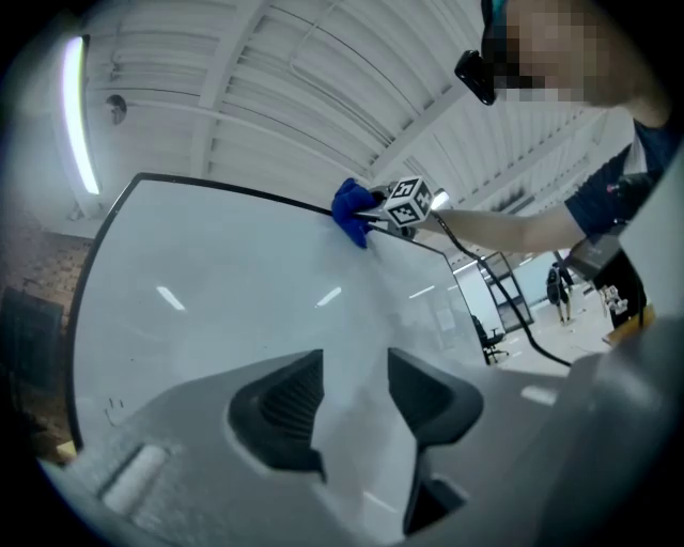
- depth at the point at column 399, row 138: 47.9 inches.
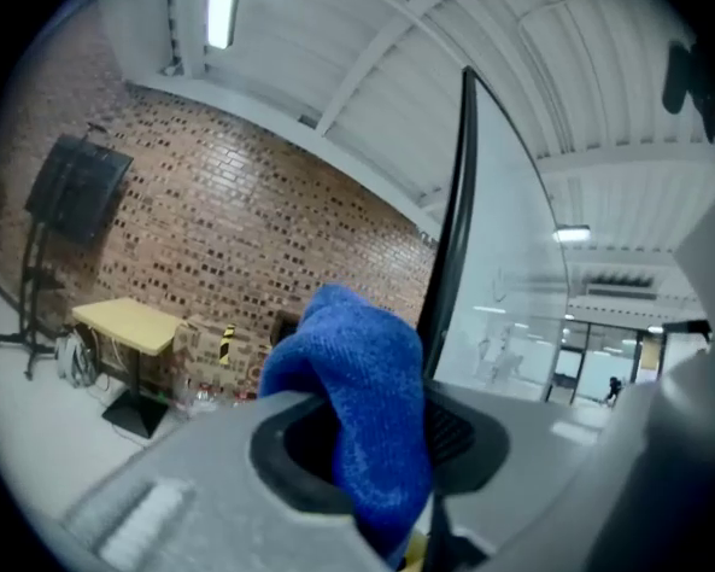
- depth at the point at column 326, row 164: 63.0 inches.
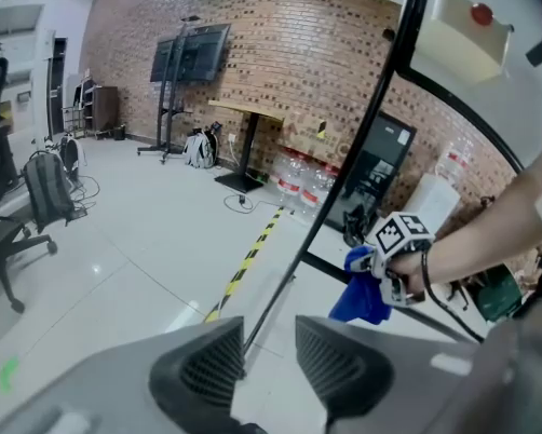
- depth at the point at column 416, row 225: 9.3 inches.
